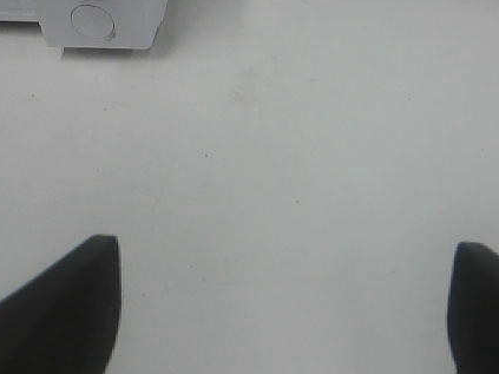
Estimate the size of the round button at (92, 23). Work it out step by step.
Real span ≈ 3.5 cm
Endpoints: (72, 23), (113, 23)
Span in the image = 113 − 72 = 41 px
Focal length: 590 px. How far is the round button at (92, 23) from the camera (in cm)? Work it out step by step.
Depth = focal length × real span ÷ span in the image = 590 × 3.5 ÷ 41 = 50.4 cm
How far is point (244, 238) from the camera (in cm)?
40.8
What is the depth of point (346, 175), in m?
0.449
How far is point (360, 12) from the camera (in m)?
0.596
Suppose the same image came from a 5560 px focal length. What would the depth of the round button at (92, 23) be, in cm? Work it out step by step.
Depth = focal length × real span ÷ span in the image = 5560 × 3.5 ÷ 41 = 474.6 cm
